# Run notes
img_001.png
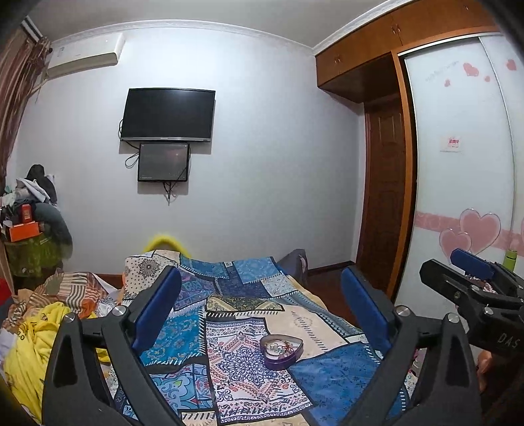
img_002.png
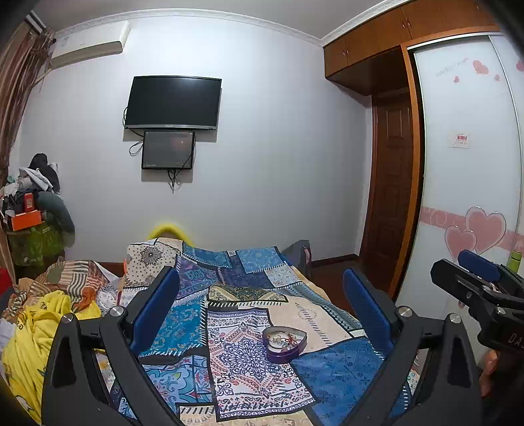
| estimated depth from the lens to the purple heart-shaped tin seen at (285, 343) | 1.3 ft |
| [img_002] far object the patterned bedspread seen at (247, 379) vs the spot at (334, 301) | The spot at (334, 301) |
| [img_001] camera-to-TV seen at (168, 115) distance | 4.3 ft |
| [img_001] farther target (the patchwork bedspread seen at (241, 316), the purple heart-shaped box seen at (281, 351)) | The patchwork bedspread |
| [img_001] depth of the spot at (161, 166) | 4.5 ft |
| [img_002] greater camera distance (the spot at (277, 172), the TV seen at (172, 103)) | The spot at (277, 172) |
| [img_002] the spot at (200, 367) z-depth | 0.9 ft |
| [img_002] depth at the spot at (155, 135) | 4.2 ft |
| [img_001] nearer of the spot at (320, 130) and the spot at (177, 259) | The spot at (177, 259) |
